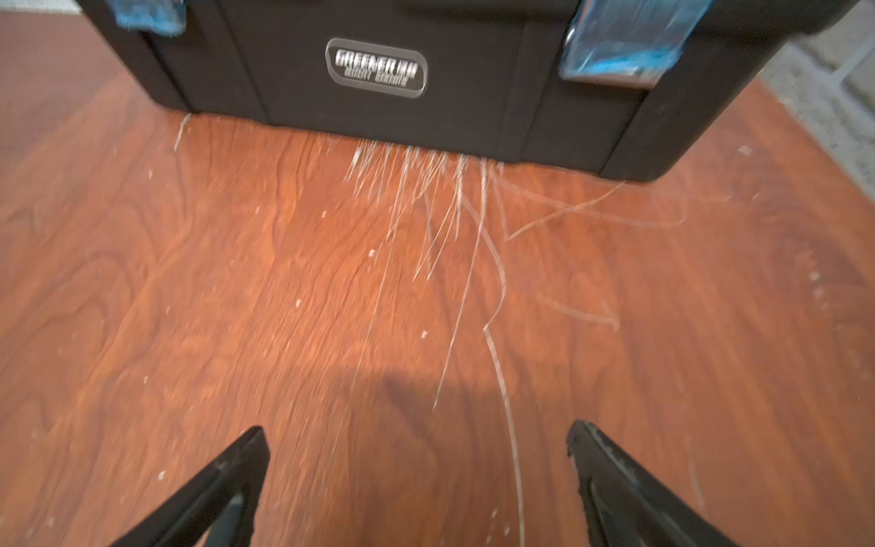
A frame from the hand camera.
Q: Which way is the black toolbox at (378, 72) from the hand, and how far along each of the hand's axes?
A: 29 mm to the left, then 105 mm up, then 146 mm forward
